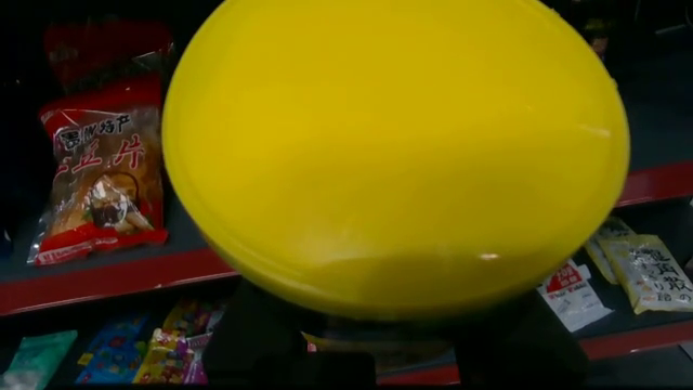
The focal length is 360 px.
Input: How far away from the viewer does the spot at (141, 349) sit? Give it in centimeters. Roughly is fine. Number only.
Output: 81
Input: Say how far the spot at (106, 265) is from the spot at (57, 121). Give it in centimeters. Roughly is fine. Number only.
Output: 25
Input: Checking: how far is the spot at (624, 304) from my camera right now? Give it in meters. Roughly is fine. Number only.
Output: 0.71
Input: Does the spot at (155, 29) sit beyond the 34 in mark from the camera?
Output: No.
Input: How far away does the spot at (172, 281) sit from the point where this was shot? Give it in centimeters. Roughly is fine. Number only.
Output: 42
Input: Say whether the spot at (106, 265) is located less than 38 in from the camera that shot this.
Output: Yes.
